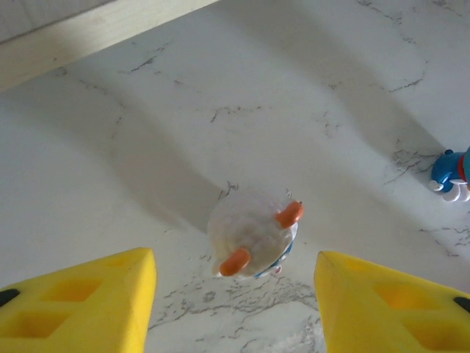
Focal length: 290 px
How close are the fingertips to the blue toy located at (451, 168), distance-wise?
Answer:
roughly 4.3 inches
